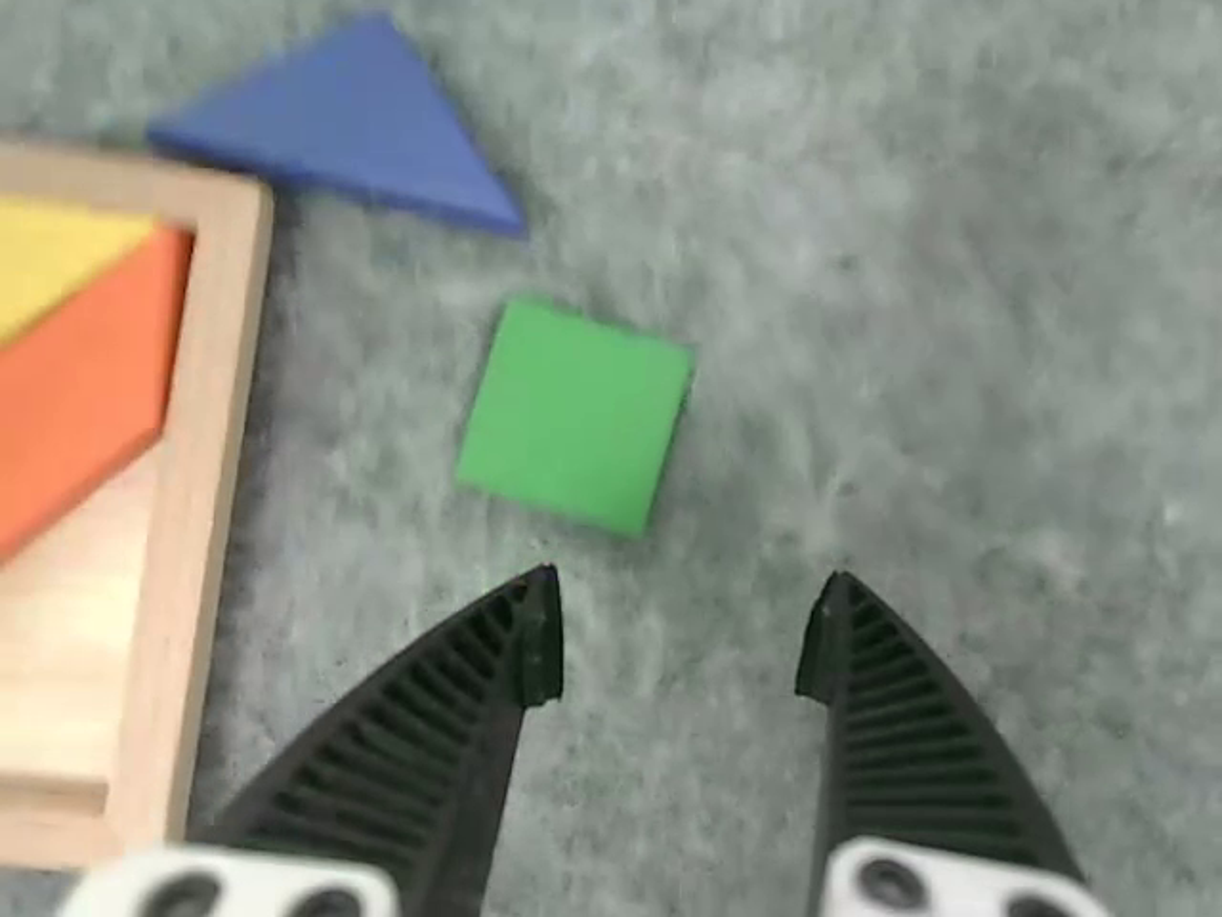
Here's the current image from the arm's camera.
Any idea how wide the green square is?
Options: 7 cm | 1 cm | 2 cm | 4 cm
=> 4 cm
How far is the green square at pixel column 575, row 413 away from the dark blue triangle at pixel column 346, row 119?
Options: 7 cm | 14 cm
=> 7 cm
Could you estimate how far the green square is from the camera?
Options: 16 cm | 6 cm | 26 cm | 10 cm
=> 16 cm
